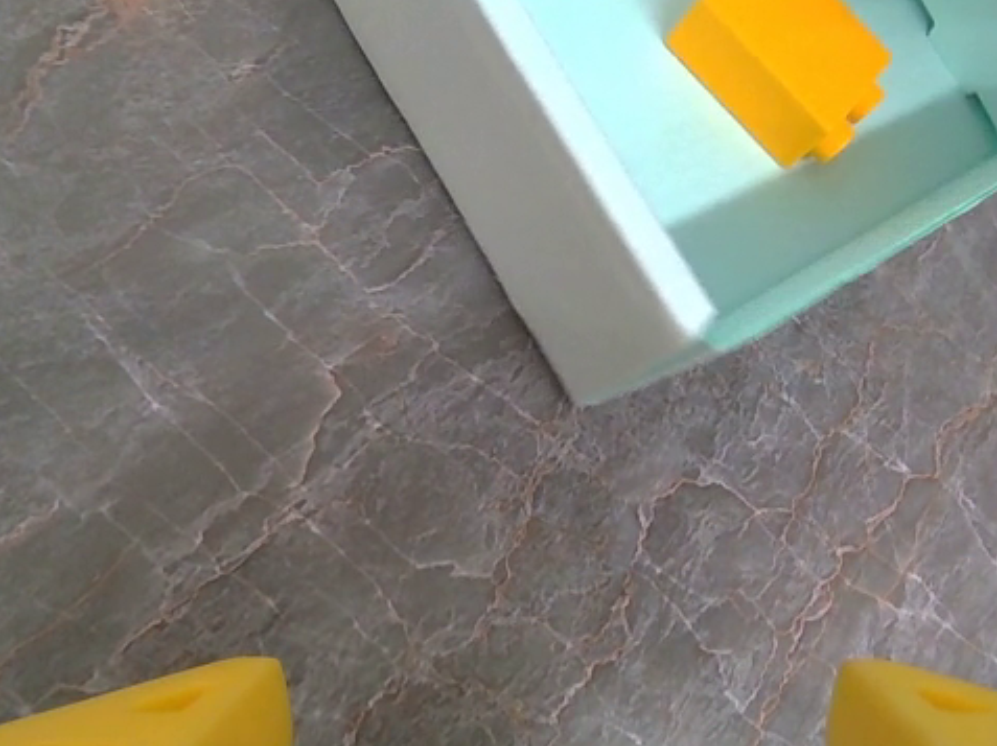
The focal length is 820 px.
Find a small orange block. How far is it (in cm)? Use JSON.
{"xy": [774, 44], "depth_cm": 16.6}
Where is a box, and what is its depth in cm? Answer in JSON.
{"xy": [648, 243], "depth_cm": 10.9}
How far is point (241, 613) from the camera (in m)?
0.117
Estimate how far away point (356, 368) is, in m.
0.133
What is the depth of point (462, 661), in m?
0.128
